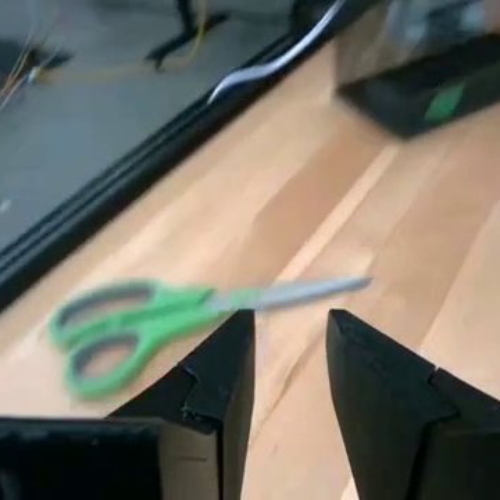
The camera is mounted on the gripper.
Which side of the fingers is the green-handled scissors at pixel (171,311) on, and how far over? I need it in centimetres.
left: 5.5
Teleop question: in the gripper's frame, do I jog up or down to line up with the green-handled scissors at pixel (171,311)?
down
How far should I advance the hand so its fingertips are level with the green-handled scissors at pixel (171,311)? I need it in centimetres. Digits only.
14.8
